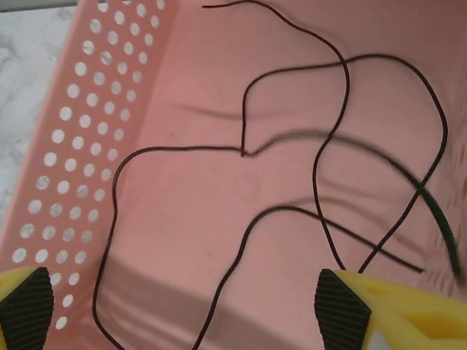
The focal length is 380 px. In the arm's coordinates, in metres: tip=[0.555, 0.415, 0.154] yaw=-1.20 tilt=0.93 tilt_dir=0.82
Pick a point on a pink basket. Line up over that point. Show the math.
Pink basket: pixel (115, 102)
Spot straight below the gripper: (306, 284)
Gap right in the image ~ -0.111 m
Gap up in the image ~ 0.118 m
Image right, in the arm's axes = (cos(yaw), sin(yaw)) = (cos(-1.20), sin(-1.20)) = (0.362, -0.932)
Image up, in the arm's axes = (-sin(yaw), cos(yaw)) = (0.932, 0.362)
Move = gap right * image right + gap up * image up = -0.111 * (0.362, -0.932) + 0.118 * (0.932, 0.362) = (0.070, 0.146) m
Goal = tip + move = (0.555, 0.415) + (0.070, 0.146) = (0.625, 0.561) m
Distance to move = sqrt(0.070**2 + 0.146**2) = 0.162 m
Lined up before the move (within 0.02 m)? 0.162 >= 0.02, so no
